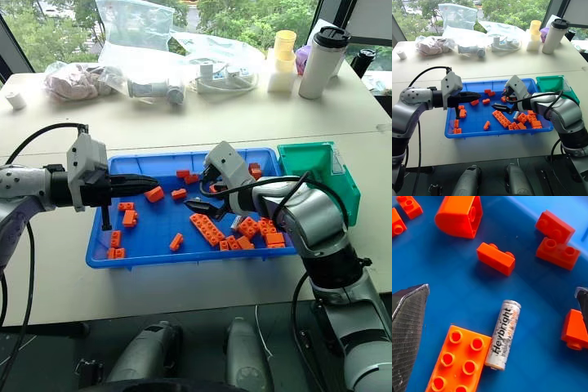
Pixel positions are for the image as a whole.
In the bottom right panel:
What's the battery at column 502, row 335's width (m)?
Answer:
0.014 meters
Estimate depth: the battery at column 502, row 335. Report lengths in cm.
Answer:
14.5 centimeters
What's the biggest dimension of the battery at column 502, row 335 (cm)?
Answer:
4.8 centimeters
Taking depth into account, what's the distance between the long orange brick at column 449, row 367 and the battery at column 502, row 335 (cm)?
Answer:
4.1 centimeters
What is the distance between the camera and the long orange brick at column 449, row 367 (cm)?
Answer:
14.0 centimeters
